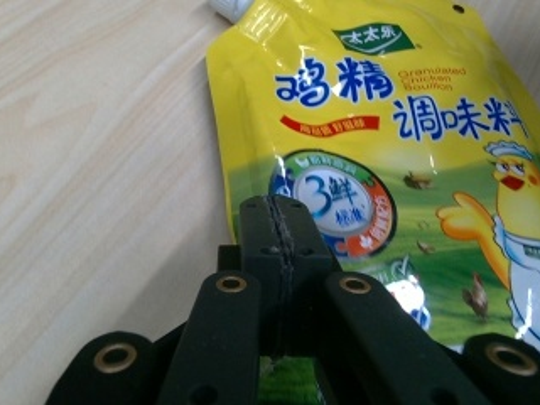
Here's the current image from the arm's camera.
Taking depth into account, the cartoon chicken at (535, 230) and the spot at (373, 216) are 7 centimeters apart.
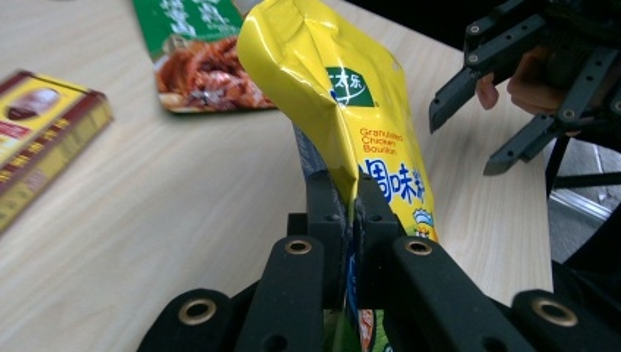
Taking depth into account, the spot at (280, 211) and the worktop at (182, 192) are 7 centimeters apart.
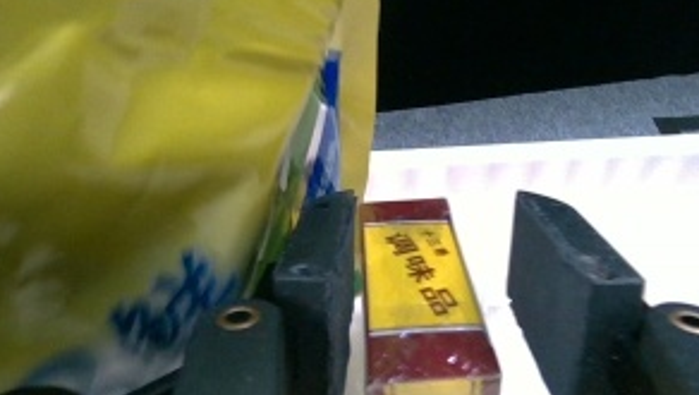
Taking depth into account, the spot at (549, 178) and the spot at (642, 159) are 3 centimeters apart.
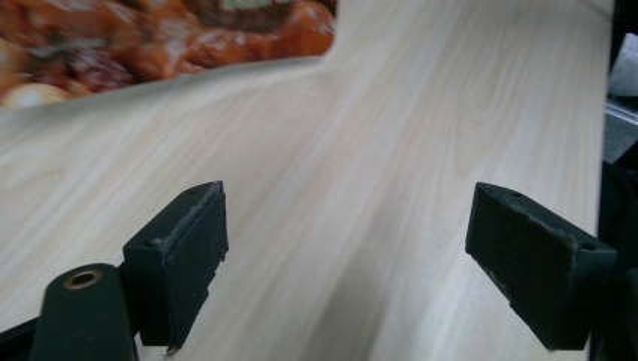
Taking depth into account, the spot at (223, 303) and the green pouch at (166, 38) are 13 centimeters apart.
